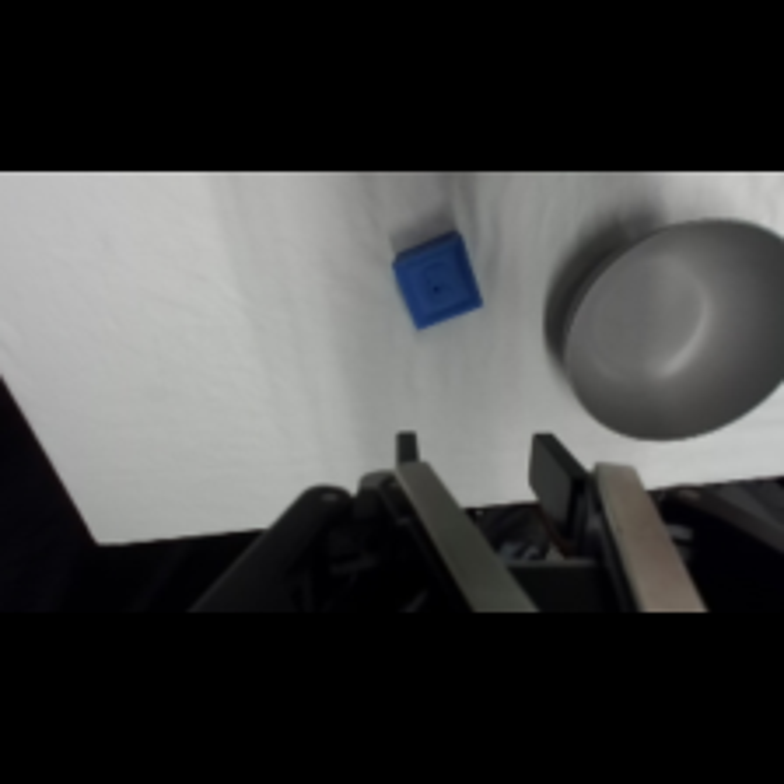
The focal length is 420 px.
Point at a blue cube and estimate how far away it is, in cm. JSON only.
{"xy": [435, 281], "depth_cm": 32.6}
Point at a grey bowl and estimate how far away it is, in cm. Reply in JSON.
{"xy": [673, 334], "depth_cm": 37.8}
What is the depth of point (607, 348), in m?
0.386
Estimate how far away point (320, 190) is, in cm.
34.6
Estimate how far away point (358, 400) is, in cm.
42.3
